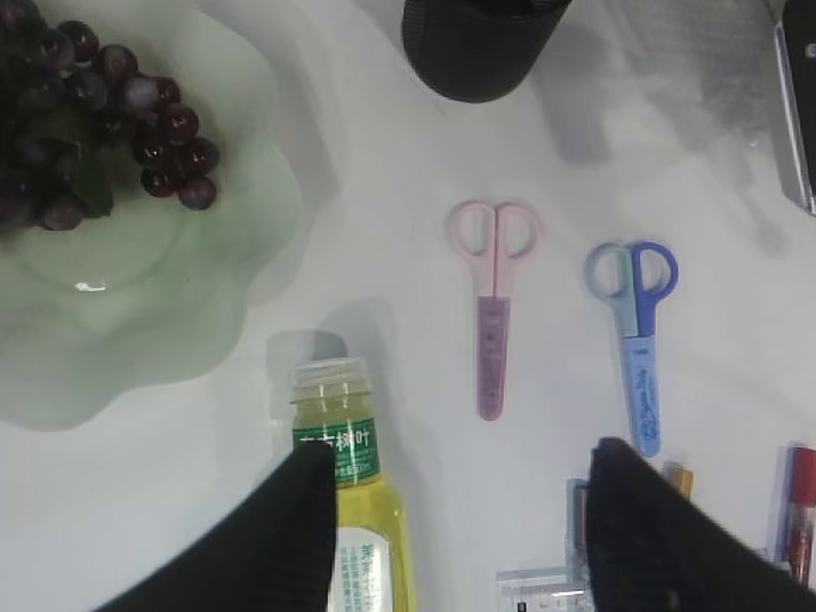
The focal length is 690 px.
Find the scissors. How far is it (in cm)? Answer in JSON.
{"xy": [633, 300], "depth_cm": 40.0}
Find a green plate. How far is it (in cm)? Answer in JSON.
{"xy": [130, 300], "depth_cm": 36.2}
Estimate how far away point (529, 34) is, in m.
0.322
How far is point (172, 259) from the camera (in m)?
0.365
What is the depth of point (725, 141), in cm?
42.0
